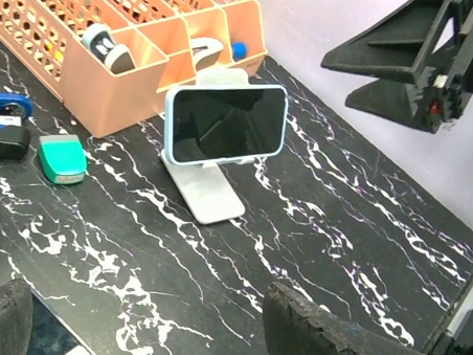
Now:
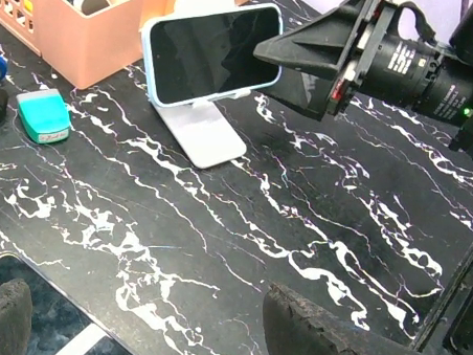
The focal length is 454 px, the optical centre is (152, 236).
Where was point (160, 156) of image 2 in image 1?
[166, 208]
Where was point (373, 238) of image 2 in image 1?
[353, 305]
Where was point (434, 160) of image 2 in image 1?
[410, 239]
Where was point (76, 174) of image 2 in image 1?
[87, 216]
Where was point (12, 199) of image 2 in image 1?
[25, 233]
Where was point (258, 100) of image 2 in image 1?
[257, 166]
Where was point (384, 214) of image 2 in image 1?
[364, 284]
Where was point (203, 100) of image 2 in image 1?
[212, 162]
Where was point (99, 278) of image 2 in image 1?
[102, 317]
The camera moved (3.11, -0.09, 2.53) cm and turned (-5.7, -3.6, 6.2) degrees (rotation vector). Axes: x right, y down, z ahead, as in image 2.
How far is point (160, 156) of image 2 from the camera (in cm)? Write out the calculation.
In image 1: (166, 208)
Lens distortion: small
Corrected for the turn = (166, 208) rotated by (5.7, 3.6, -6.2) degrees = (189, 159)
Shift in x = 189 − 160 = 29 px
Pixels from centre = 189 − 152 = 37 px
Depth = (focal length × move right − pixels from centre × move ahead) / shift = (454 × 3.11 − 37 × 2.53) / 29 = (1411.94 − 93.61) / 29 = 1318.33 / 29 = 45.5 cm
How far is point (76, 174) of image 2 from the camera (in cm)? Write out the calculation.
In image 1: (87, 216)
Lens distortion: small
Corrected for the turn = (87, 216) rotated by (5.7, 3.6, -6.2) degrees = (111, 176)
Shift in x = 111 − 76 = 35 px
Pixels from centre = 111 − 152 = -41 px
Depth = (focal length × move right − pixels from centre × move ahead) / shift = (454 × 3.11 − (-41) × 2.53) / 35 = (1411.94 − (-103.73)) / 35 = 1515.67 / 35 = 43.3 cm
